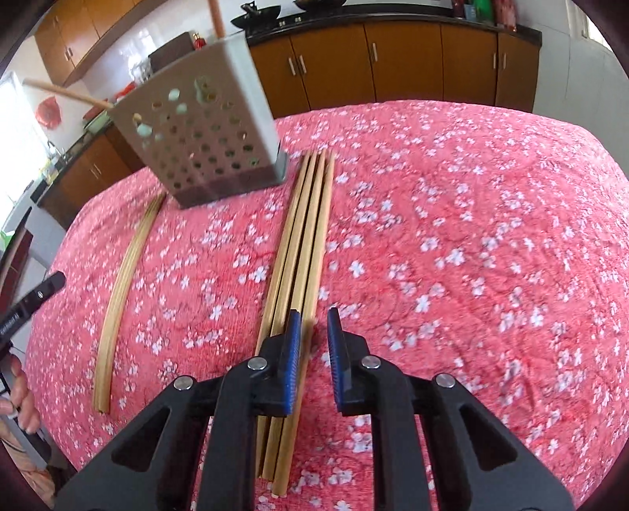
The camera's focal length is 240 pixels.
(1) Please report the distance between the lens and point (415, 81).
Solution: Roughly 99.5 cm from the viewpoint.
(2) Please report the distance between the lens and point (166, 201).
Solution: Roughly 25.8 cm from the viewpoint.
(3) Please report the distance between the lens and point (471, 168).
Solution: Roughly 17.9 cm from the viewpoint.
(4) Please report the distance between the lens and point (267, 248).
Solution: Roughly 17.4 cm from the viewpoint.
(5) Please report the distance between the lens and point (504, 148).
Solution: Roughly 18.7 cm from the viewpoint.
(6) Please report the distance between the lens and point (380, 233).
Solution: Roughly 16.0 cm from the viewpoint.
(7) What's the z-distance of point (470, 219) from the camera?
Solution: Around 14.8 cm.
